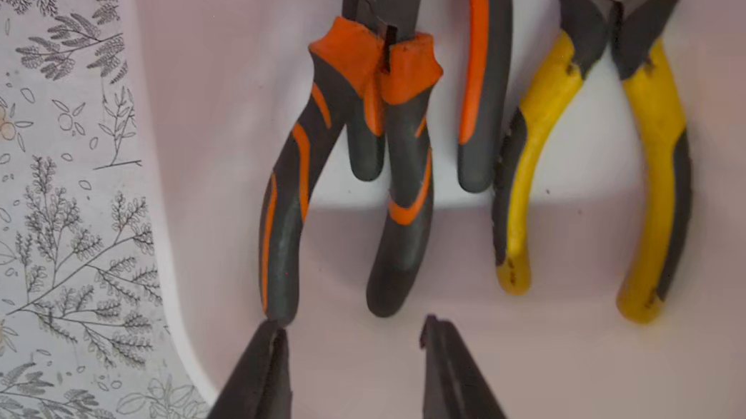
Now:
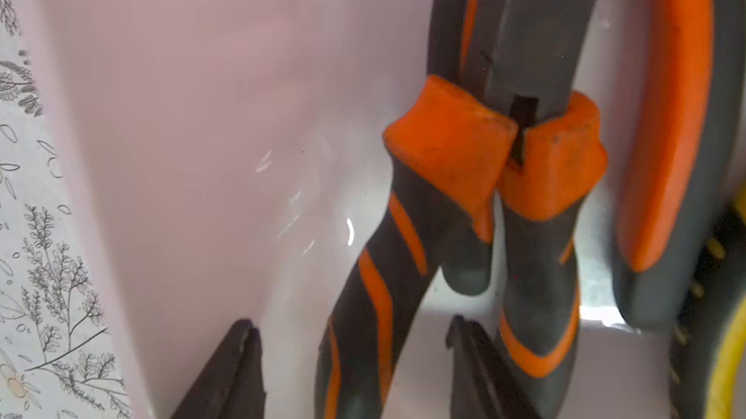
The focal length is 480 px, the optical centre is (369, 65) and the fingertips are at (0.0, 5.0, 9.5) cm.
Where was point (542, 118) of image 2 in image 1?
[399, 40]
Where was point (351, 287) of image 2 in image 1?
[286, 145]
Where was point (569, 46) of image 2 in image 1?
out of view
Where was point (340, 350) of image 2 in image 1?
[275, 175]
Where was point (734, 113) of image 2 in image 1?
[508, 48]
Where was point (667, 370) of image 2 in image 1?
[490, 223]
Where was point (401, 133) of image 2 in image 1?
[317, 44]
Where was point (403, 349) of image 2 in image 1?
[315, 178]
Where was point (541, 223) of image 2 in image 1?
[401, 106]
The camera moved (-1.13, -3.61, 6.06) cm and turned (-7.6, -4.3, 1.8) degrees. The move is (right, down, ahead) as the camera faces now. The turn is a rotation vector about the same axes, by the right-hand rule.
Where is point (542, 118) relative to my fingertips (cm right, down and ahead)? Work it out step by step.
Match in image 1: (399, 40)
Lens distortion: small
Without the rotation = (399, 40) rotated by (7.6, 4.3, -1.8) degrees = (434, -27)
Shift in y = -27 − 118 = -145 px
Pixels from centre = -27 − 65 = -92 px
Depth = (focal length × move down − pixels from centre × move ahead) / shift = (480 × (-3.61) − (-92) × 6.06) / (-145) = (-1732.8 − (-557.52)) / (-145) = -1175.28 / (-145) = 8.1 cm
Right of the camera = (x − centre x) × depth / focal length = (542 − 369) × 8.1 / 480 = 2.9 cm
Down from the camera = (y − centre y) × depth / focal length = (118 − 65) × 8.1 / 480 = 0.9 cm
From the fingertips = (right, down, depth) − fingertips = (2.9, 0.9, 8.1) − (0.0, 5.0, 9.5) = (2.9, -4.1, -1.4) cm
Between the fingers? no
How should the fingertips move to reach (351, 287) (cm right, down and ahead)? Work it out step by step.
Match in image 1: (286, 145)
Lens distortion: small
Without the rotation = (286, 145) rotated by (7.6, 4.3, -1.8) degrees = (325, 82)
Shift in y = 82 − 287 = -205 px
Pixels from centre = 82 − 65 = 17 px
Depth = (focal length × move down − pixels from centre × move ahead) / shift = (480 × (-3.61) − 17 × 6.06) / (-205) = (-1732.8 − 103.02) / (-205) = -1835.82 / (-205) = 9.0 cm
Right of the camera ≈ -0.3 cm
Down from the camera ≈ 3.8 cm
From the fingertips = (right, down, depth) − fingertips = (-0.3, 3.8, 9.0) − (0.0, 5.0, 9.5) = (-0.3, -1.2, -0.5) cm
Between the fingers? maybe
